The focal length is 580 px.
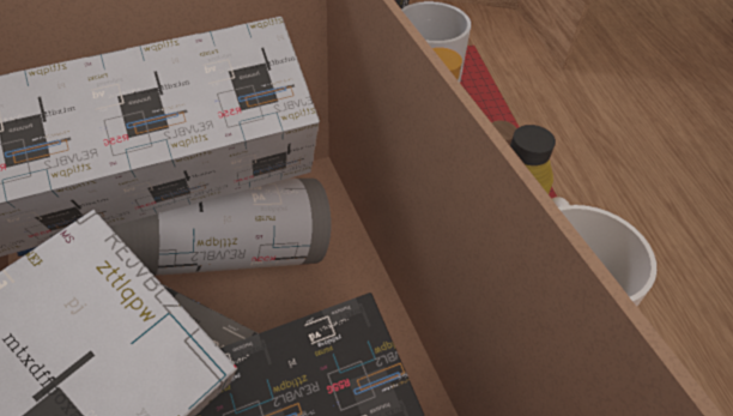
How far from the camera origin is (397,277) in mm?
455

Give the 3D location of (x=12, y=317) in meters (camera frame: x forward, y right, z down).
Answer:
(0.217, -0.134, 0.041)

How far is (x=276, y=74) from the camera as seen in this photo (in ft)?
1.063

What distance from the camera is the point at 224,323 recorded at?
0.360 metres

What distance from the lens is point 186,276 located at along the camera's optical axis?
46.8cm

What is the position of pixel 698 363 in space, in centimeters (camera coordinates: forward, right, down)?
(110.7, 62.2, 29.2)

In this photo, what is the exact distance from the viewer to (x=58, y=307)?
0.730 ft

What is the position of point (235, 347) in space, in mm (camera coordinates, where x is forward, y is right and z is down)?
(284, -65, 68)

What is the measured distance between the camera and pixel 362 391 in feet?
0.892

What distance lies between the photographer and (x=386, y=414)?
0.267 meters

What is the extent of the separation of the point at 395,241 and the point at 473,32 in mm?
1533

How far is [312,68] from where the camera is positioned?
48.5 centimetres

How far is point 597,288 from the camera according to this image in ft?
0.716
